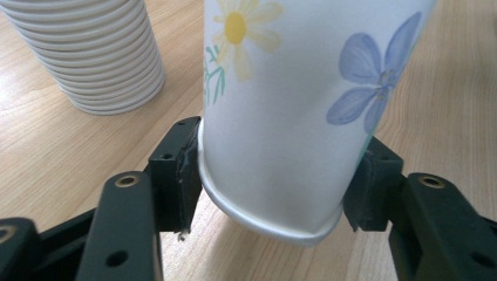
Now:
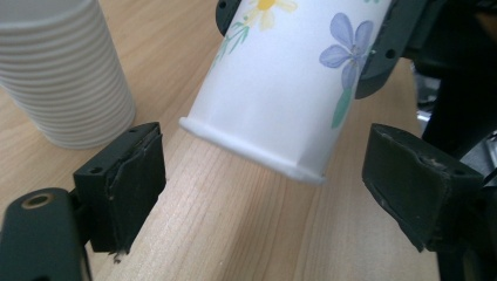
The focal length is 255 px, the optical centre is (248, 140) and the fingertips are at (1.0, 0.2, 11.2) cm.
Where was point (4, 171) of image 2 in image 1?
[26, 131]
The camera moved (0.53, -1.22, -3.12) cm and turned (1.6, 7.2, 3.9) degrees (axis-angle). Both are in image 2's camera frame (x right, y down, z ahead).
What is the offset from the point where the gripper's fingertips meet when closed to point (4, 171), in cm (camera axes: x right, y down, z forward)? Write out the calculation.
Match in image 1: (26, 131)
Lens distortion: small
Without the rotation = (26, 131) rotated by (-1.6, -7.2, -3.9) degrees = (-38, 156)
Shift in x = -38 - 4 = -42 px
Pixels from centre = -38 - 248 = -286 px
Depth = (focal length * move right - pixels from centre * move ahead) / shift = (255 * 0.53 - (-286) * (-3.12)) / (-42) = (135.15 - 892.32) / (-42) = -757.17 / (-42) = 18.0 cm
Right of the camera ~ -17.4 cm
Down from the camera ~ 2.2 cm
From the fingertips = (right, down, depth) - fingertips = (-17.4, 2.2, 18.0) - (1.0, 0.2, 11.2) = (-18.4, 2.0, 6.8) cm
Between the fingers? no
